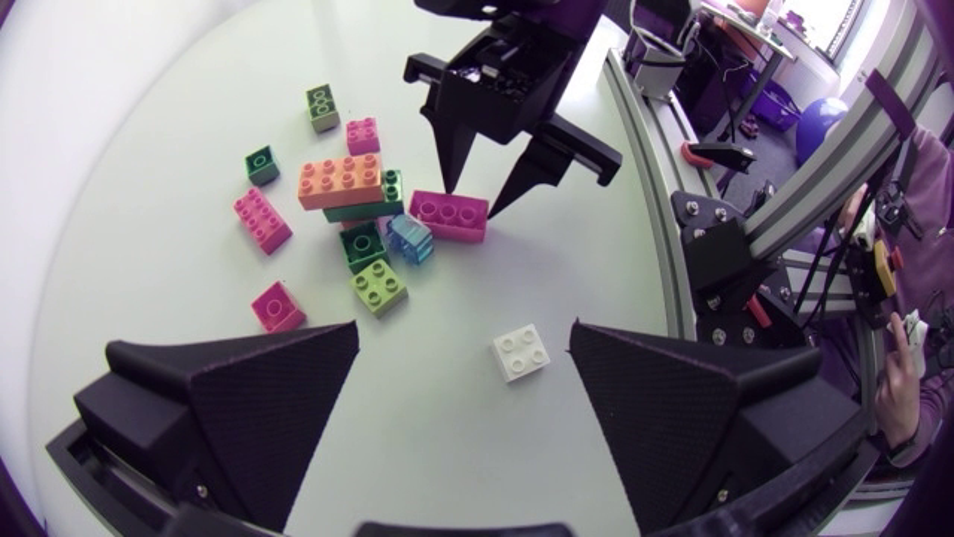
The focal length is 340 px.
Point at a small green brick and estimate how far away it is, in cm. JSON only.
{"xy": [379, 288], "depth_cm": 23.7}
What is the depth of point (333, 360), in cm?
9.5
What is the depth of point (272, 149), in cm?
32.6
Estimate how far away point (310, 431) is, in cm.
7.7
